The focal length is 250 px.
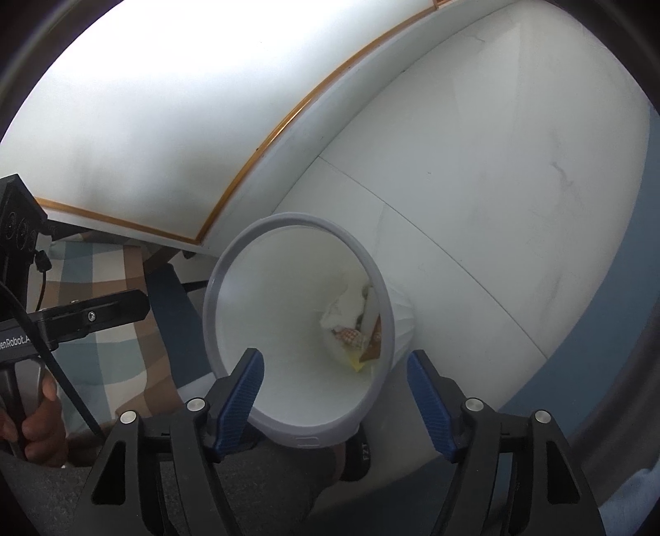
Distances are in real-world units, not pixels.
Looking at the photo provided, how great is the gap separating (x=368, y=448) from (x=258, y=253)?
33.7 cm

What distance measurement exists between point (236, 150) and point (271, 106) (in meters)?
0.09

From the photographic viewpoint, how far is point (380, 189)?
0.40 meters

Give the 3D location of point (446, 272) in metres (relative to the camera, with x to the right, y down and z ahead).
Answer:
(0.159, -0.020, 0.342)

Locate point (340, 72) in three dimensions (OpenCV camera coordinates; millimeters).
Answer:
(8, -383, 336)

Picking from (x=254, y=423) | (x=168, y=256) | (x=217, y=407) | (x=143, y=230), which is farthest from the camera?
(x=168, y=256)

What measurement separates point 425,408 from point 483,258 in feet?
1.00

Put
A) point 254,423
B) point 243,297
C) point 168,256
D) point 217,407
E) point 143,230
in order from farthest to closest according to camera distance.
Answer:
point 168,256
point 143,230
point 243,297
point 254,423
point 217,407

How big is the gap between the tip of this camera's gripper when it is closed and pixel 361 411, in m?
0.06

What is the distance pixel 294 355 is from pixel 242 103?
15.04 inches

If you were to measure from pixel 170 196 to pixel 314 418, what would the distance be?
0.38m

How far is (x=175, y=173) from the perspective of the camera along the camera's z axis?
30.8cm

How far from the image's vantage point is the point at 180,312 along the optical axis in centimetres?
38.7

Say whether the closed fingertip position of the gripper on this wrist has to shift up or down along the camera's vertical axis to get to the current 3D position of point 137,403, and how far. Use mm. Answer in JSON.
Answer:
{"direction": "down", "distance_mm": 67}

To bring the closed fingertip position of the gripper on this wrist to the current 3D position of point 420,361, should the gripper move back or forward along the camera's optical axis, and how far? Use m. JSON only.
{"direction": "back", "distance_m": 0.032}

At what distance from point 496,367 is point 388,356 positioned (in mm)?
247

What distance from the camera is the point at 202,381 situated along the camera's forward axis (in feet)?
0.91

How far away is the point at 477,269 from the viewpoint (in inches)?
12.67

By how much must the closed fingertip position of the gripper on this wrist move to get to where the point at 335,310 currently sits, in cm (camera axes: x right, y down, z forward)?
(-0.2, 0.1, 26.4)

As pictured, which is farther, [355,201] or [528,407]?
[355,201]

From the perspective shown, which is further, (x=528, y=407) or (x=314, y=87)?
(x=314, y=87)

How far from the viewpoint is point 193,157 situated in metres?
0.31

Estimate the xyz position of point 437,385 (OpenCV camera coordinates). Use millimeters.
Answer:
(37, 36, 82)

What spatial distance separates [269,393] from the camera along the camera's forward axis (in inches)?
9.90

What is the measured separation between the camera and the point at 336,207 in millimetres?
439

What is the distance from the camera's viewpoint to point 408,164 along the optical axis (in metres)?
0.38
